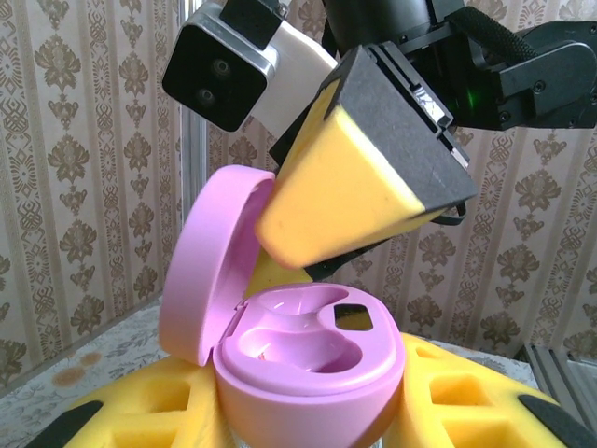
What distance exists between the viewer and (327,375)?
0.205ft

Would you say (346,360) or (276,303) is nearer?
(346,360)

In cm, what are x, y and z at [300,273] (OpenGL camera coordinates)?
(0.0, -2.2, -16.9)

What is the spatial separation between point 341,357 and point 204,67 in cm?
13.5

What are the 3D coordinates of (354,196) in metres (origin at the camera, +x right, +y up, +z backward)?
(0.013, 0.007, -0.089)

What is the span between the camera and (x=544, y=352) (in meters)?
0.663

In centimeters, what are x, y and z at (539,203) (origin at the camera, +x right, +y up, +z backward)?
(40.8, 3.7, -61.7)

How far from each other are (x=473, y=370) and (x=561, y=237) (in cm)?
68.6

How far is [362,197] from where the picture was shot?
0.089 m

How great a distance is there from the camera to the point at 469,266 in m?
0.681

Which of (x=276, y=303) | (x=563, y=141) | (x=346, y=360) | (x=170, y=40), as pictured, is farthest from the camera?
(x=170, y=40)

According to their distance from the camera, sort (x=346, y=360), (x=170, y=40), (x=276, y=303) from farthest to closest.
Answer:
(x=170, y=40), (x=276, y=303), (x=346, y=360)

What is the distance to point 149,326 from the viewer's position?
0.653 m

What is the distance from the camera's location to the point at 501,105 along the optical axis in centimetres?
19.8

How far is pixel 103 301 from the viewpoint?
2.176 feet

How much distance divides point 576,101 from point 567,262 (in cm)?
53.2

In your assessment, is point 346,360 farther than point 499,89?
No

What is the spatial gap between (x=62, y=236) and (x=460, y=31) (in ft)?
1.978

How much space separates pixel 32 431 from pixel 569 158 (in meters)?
0.854

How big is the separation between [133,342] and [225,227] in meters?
0.634

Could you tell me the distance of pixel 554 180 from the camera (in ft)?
1.974

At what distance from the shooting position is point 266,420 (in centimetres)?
6.1

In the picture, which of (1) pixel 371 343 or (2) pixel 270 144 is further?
(2) pixel 270 144
